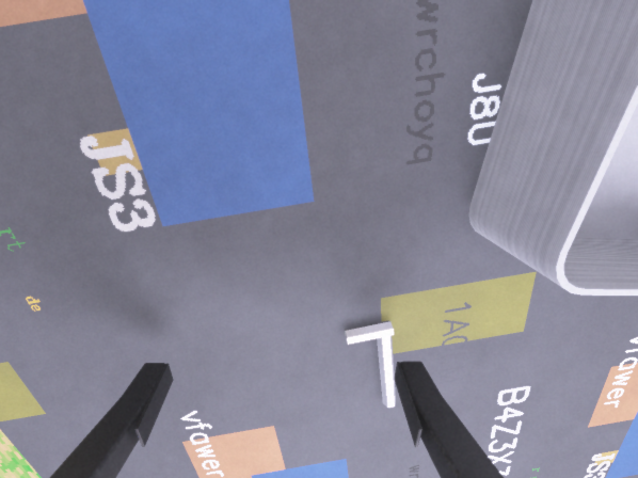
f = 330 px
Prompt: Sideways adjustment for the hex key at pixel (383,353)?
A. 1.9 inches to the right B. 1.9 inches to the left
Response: A

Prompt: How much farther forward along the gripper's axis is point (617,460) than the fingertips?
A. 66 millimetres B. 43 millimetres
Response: B

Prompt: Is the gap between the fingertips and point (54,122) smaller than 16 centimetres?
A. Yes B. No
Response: A

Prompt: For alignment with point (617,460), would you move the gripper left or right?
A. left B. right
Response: B

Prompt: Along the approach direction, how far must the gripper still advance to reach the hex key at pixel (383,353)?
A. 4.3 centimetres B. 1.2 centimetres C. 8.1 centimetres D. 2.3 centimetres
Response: D

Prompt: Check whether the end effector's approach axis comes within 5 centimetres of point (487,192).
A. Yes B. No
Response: B

